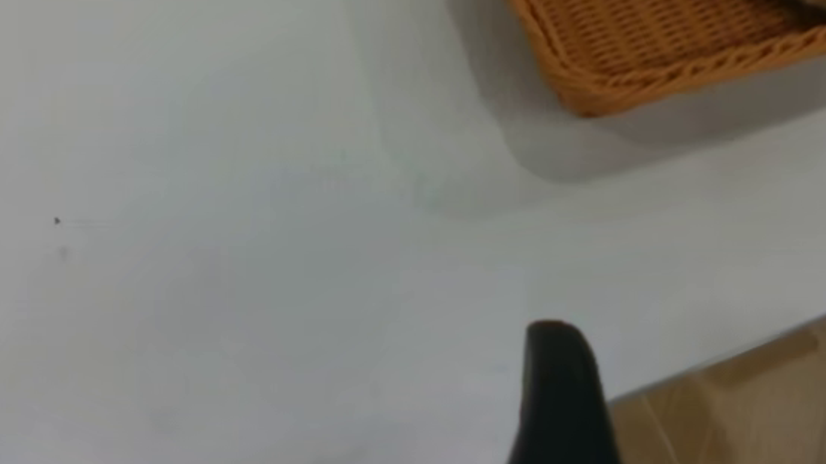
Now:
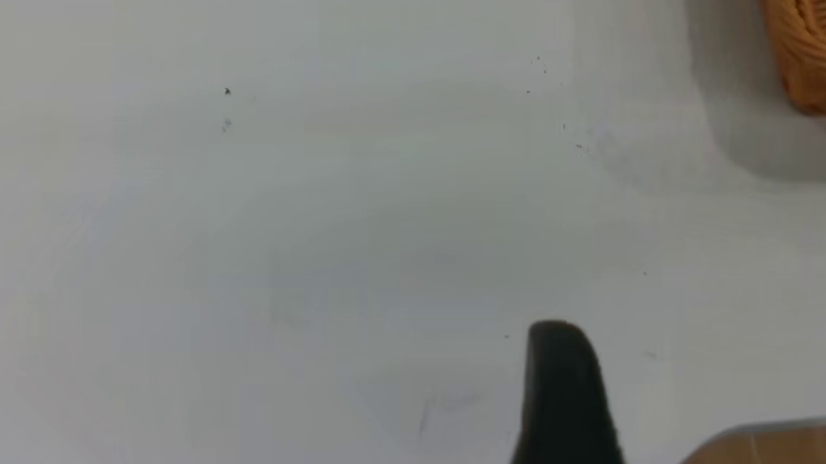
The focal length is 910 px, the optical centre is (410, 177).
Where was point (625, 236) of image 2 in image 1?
[454, 266]
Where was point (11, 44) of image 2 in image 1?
out of view
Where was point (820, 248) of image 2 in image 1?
[617, 237]
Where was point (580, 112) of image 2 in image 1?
[392, 159]
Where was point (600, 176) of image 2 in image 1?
[421, 216]
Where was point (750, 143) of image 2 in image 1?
[542, 155]
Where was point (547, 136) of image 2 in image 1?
[368, 189]
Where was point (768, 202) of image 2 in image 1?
[567, 205]
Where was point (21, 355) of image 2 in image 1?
out of view
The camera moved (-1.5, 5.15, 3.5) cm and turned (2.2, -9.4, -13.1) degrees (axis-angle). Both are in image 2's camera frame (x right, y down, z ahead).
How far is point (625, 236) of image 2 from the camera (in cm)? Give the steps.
Same point in image 1: (454, 266)
Lens distortion: small
With the camera's turn undone = (454, 266) rotated by (-2.2, 9.4, 13.1) degrees = (579, 328)
Parallax in y = 328 - 236 = 92 px
Pixels from centre = 328 - 177 = 151 px
Depth = (focal length * move down - pixels from centre * move ahead) / parallax = (910 * 5.15 - 151 * 3.5) / 92 = (4686.5 - 528.5) / 92 = 4158 / 92 = 45.2 cm
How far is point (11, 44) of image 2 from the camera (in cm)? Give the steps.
Same point in image 1: out of view, so can't triangulate
Depth by eye ≈ 52.2 cm
